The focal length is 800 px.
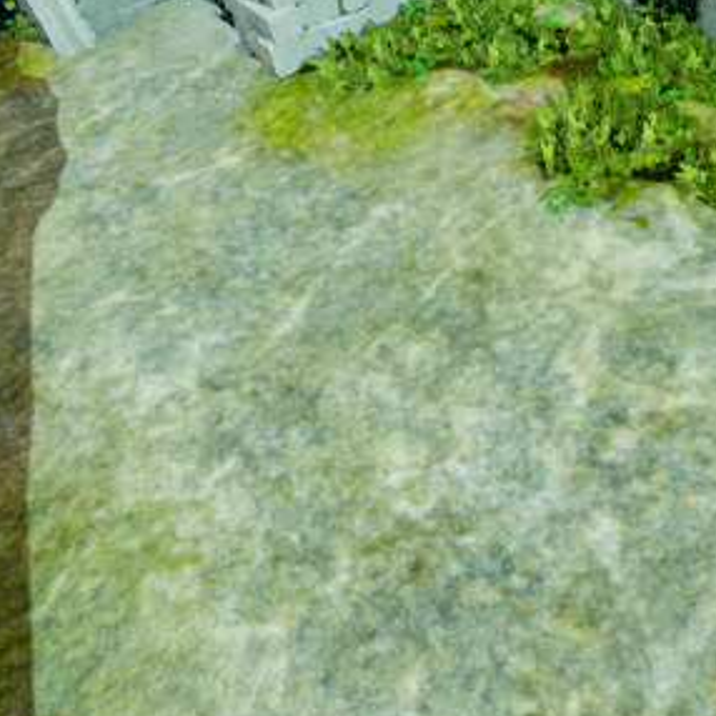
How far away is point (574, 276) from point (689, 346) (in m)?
1.30

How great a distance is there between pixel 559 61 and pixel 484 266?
3.43 meters

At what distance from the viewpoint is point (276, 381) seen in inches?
291

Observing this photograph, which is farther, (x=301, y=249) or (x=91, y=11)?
(x=91, y=11)

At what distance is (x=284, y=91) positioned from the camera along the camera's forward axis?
10.8 metres

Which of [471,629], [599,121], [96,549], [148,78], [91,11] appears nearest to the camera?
[471,629]

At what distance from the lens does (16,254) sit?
9.60 meters

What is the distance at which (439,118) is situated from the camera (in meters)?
9.28

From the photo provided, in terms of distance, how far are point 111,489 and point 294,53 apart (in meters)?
6.34

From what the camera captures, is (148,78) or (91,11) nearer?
(148,78)

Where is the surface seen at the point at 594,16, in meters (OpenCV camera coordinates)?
(2.94, -4.25, 9.31)

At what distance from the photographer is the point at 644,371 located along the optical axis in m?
6.30

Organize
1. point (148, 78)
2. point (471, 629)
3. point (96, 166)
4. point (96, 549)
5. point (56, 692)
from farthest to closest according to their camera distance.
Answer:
point (148, 78) → point (96, 166) → point (96, 549) → point (56, 692) → point (471, 629)

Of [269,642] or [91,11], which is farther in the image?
[91,11]

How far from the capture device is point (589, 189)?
25.5 ft

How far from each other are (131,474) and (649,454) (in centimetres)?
423

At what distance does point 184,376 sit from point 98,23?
8649mm

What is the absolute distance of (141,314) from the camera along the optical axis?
8.41 m

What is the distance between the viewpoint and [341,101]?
400 inches

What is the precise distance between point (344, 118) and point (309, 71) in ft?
4.84

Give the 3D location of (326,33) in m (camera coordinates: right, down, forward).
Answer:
(-0.41, -4.45, 10.56)

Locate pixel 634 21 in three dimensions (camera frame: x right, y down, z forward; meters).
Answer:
(3.40, -4.14, 9.20)

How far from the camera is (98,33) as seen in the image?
13463 mm
